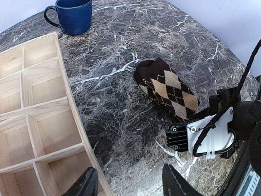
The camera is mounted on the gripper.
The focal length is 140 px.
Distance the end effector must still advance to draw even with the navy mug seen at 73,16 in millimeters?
248 mm

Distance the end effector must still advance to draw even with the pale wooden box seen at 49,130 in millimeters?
106 mm

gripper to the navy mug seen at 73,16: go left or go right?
left

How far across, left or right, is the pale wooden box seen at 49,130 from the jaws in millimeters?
left 134 mm

